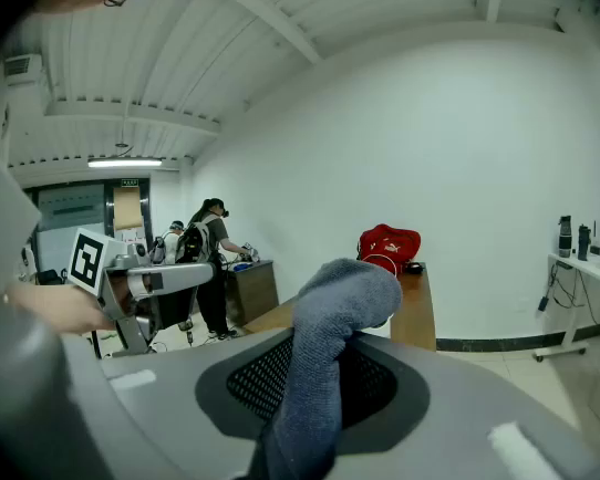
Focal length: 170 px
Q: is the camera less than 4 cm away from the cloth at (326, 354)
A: no
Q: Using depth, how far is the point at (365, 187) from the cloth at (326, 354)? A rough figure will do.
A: about 132 cm
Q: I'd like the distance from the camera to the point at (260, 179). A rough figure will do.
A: about 192 cm
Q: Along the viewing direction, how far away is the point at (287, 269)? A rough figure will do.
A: about 182 cm
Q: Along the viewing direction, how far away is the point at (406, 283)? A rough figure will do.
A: about 71 cm
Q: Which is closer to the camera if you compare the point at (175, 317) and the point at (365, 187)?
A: the point at (175, 317)
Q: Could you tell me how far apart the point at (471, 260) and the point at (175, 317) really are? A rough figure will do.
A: about 145 cm
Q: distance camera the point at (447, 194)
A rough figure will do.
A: about 85 cm
